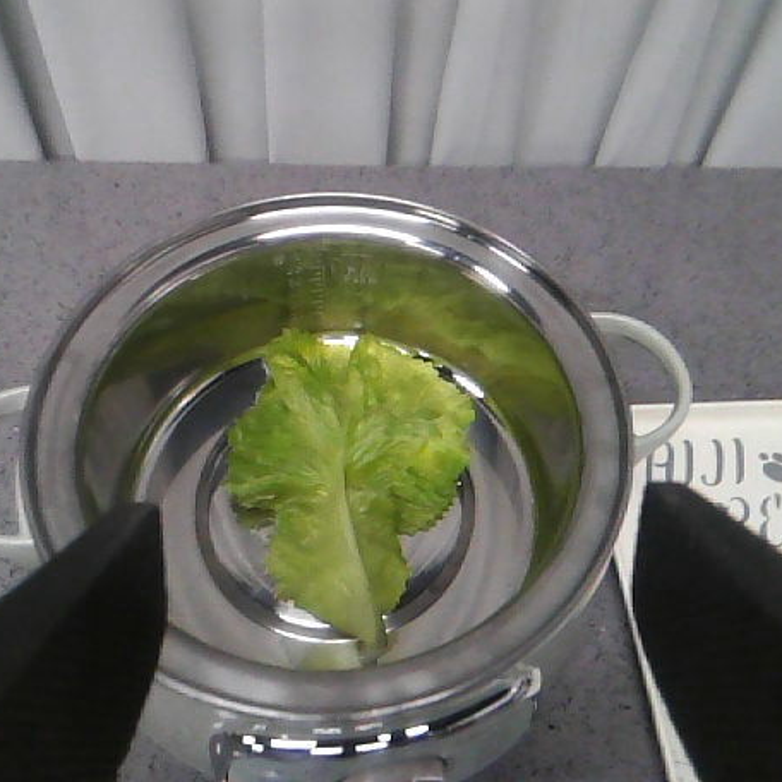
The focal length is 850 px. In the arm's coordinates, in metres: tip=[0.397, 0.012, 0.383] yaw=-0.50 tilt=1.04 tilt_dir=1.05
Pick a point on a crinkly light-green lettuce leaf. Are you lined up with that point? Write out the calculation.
Crinkly light-green lettuce leaf: at (348, 451)
Where the gripper would land, going straight down: below the image
Offset right in the image ≈ -0.008 m
Offset up in the image ≈ 0.142 m
Image right, in the arm's axes = (cos(yaw), sin(yaw)) = (cos(-0.50), sin(-0.50)) = (0.878, -0.479)
Image up, in the arm's axes = (-sin(yaw), cos(yaw)) = (0.479, 0.878)
Move = offset right * image right + offset up * image up = -0.008 * (0.878, -0.479) + 0.142 * (0.479, 0.878) = (0.061, 0.129) m
Goal = tip + move = (0.397, 0.012) + (0.061, 0.129) = (0.458, 0.141) m
Distance to move = sqrt(0.061^2 + 0.129^2) = 0.143 m
Lined up (within 0.02 m)? 0.143 >= 0.02, so no
